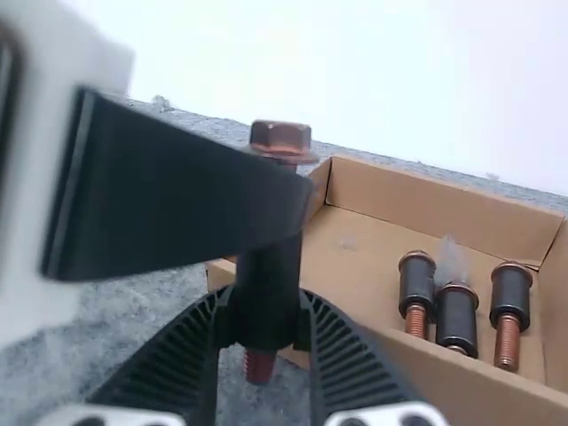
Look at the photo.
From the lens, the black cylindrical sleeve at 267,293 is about 10.6 cm away.
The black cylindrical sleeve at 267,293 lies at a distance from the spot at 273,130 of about 4.3 cm.
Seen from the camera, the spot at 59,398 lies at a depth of 15.4 cm.
